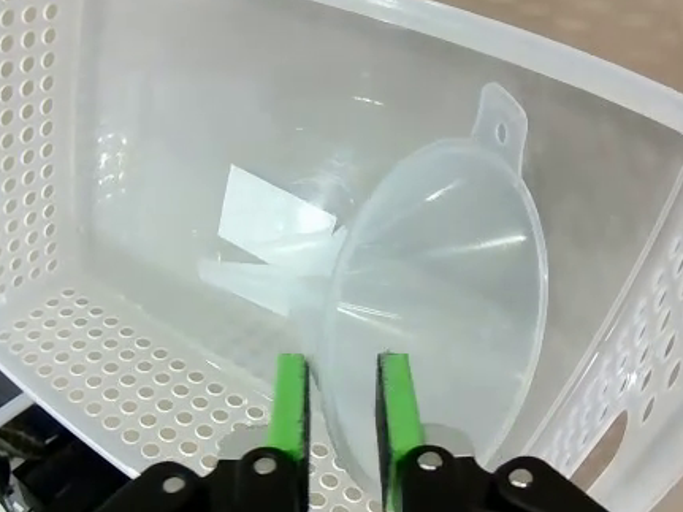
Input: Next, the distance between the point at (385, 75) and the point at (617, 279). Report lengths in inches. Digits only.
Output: 4.1
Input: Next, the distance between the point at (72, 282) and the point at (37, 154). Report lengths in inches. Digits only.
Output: 3.3
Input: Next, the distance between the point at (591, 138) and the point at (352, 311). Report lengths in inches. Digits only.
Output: 4.3
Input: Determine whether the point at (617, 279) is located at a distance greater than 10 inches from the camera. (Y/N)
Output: N
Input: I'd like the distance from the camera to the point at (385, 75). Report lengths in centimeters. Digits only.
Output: 18.6
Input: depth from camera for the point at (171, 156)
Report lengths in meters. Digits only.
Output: 0.246
